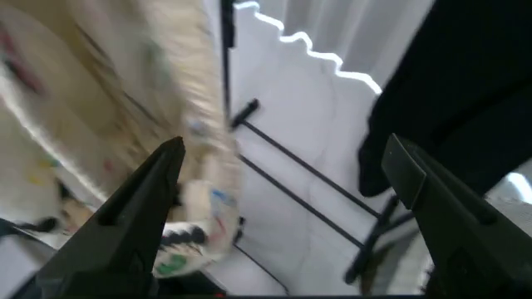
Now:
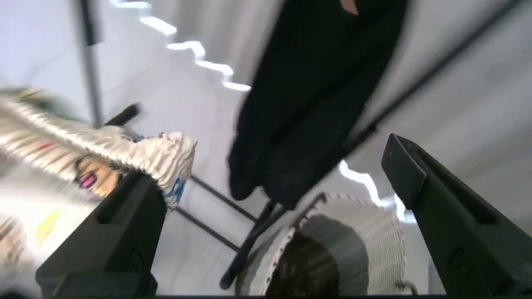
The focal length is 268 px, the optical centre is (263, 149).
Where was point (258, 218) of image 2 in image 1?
[381, 213]
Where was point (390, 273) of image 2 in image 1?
out of view
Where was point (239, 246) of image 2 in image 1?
[361, 241]
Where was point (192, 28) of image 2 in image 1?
[303, 19]
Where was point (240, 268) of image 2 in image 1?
[364, 266]
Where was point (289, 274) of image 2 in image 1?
hidden
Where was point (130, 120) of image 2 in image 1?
[248, 116]
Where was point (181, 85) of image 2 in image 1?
[293, 78]
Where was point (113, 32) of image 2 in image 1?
hidden
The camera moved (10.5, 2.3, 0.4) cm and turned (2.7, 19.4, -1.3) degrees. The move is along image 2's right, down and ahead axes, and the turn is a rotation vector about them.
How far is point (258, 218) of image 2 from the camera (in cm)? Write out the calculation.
Match in image 1: (381, 213)
Lens distortion: small
Corrected for the turn = (381, 213) rotated by (-2.7, -19.4, 1.3) degrees = (283, 222)
Shift in x = 283 - 258 = 25 px
Pixels from centre = 283 - 263 = 20 px
Depth = (focal length × move right - pixels from centre × move ahead) / shift = (268 × 10.5 - 20 × 0.4) / 25 = (2814 - 8) / 25 = 2806 / 25 = 112.2 cm
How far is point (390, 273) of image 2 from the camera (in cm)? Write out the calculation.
Match in image 1: out of view, so can't triangulate
Depth by eye ≈ 74.0 cm
